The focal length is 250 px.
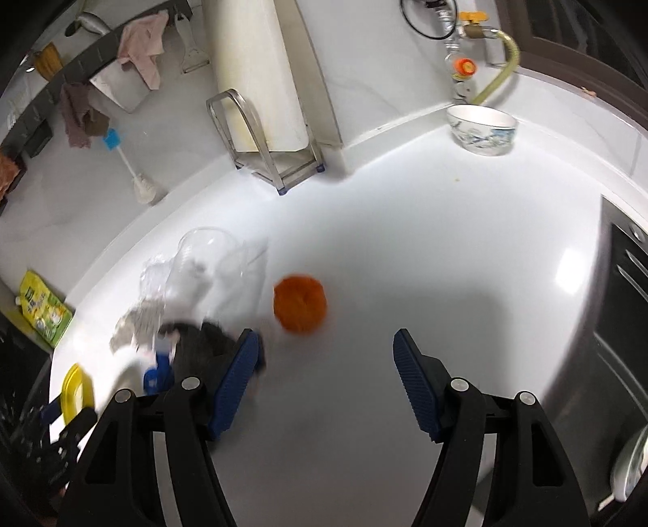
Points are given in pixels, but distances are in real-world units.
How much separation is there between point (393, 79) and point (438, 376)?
395 mm

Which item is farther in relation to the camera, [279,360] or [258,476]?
[279,360]

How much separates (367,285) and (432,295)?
0.055 meters

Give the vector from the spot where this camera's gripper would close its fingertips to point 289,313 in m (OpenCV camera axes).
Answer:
(-0.027, -0.010, 0.051)

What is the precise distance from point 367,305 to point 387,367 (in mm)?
53

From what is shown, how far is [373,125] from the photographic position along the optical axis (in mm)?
313

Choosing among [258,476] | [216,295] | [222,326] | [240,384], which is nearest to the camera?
[240,384]

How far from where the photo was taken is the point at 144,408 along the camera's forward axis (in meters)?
0.061

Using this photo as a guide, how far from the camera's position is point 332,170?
33.9 centimetres

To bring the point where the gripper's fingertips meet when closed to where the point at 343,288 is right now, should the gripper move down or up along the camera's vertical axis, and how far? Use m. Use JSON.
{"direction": "up", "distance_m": 0.027}

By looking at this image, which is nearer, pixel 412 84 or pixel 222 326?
pixel 222 326

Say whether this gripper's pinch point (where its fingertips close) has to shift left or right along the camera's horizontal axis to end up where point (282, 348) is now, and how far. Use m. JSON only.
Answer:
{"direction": "left", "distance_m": 0.035}

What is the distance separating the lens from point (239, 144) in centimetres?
37.7

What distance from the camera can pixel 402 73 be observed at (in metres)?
0.278

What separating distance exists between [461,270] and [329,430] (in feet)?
0.530

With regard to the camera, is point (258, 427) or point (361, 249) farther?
point (361, 249)

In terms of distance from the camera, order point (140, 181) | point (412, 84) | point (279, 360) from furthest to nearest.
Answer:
point (140, 181) → point (412, 84) → point (279, 360)

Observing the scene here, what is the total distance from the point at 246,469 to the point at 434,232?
0.260 m

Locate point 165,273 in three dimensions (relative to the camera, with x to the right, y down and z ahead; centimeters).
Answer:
(-17.7, -0.4, 23.5)

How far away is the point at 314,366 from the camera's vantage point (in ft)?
0.572

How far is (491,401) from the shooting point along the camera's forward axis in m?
0.067

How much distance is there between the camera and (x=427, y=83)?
31.3 centimetres

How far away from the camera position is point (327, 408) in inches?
5.99

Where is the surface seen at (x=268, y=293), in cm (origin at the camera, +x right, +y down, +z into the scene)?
(-5.4, 1.6, 23.0)

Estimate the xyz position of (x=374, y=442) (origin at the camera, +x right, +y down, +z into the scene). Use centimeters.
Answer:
(3.1, 10.4, 13.0)

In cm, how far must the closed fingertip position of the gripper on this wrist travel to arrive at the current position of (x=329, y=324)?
6.4

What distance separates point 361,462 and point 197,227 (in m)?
0.380
